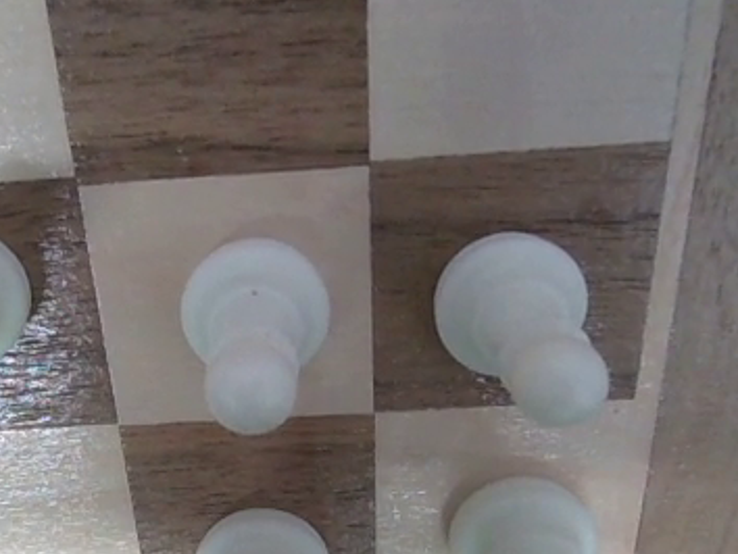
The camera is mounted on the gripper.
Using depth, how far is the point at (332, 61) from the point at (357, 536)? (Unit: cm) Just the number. 6
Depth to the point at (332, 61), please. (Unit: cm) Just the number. 8
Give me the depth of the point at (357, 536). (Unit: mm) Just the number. 104
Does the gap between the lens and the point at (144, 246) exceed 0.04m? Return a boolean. true
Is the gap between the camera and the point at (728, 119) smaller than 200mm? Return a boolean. true
